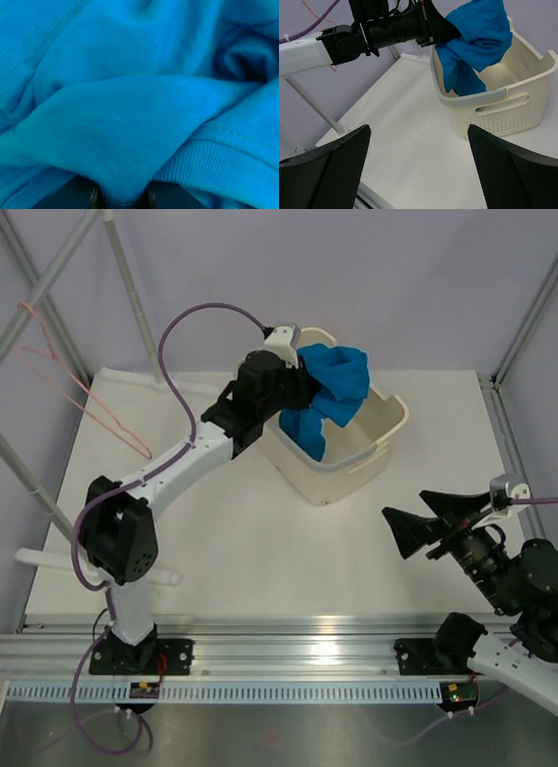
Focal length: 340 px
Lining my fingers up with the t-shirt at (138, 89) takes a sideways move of 0.4 centimeters right.
